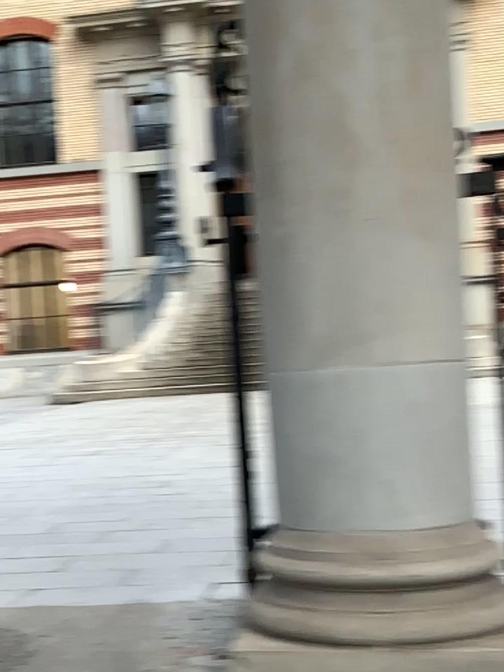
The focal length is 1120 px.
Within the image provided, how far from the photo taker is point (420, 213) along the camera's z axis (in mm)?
2018

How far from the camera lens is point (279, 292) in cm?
204

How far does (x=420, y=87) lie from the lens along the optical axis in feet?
6.66

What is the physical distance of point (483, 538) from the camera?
6.62ft

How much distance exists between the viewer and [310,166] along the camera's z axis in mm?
2006

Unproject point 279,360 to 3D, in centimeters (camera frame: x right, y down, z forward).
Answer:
(5, 4, 204)

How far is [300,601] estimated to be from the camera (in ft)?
6.48

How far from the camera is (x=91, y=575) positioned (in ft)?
12.1

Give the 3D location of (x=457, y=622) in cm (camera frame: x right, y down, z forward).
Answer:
(35, 49, 194)

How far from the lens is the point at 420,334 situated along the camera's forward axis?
6.57 feet

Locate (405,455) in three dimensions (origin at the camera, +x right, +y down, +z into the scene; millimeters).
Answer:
(269, 210, 1987)

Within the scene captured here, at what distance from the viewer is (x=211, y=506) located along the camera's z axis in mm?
4682
